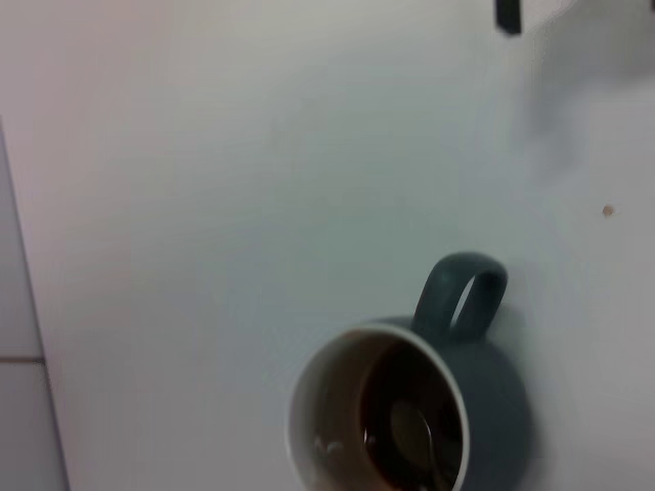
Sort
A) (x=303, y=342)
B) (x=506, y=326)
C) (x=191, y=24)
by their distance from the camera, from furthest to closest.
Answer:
(x=191, y=24) > (x=303, y=342) > (x=506, y=326)

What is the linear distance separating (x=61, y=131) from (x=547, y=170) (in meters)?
0.374

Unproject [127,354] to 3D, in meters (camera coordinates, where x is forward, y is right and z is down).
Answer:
(0.424, -0.131, 0.072)

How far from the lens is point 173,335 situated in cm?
40.7

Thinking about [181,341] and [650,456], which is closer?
[650,456]

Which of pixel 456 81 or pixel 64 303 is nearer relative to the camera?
pixel 456 81

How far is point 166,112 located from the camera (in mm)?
442

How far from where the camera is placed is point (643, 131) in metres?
0.282

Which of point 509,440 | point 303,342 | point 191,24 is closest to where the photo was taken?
point 509,440

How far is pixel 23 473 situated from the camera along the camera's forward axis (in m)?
0.411

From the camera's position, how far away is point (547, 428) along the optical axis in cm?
28.4

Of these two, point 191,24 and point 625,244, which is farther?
point 191,24

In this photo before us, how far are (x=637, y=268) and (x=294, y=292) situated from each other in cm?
17.8

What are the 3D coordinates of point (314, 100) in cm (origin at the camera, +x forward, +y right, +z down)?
(37.8, -0.4, -8.9)

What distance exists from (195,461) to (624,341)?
25.1 cm

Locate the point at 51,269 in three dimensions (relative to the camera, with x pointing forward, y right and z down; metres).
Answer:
(0.476, -0.204, 0.016)

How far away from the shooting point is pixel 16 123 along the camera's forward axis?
529 millimetres

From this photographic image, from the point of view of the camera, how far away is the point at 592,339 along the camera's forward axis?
28.0 cm

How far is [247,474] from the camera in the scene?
1.186ft

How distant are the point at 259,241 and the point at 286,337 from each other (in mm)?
62

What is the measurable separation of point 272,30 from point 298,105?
0.194 feet

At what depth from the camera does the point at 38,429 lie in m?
0.437

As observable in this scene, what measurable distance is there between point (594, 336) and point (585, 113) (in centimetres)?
10.4
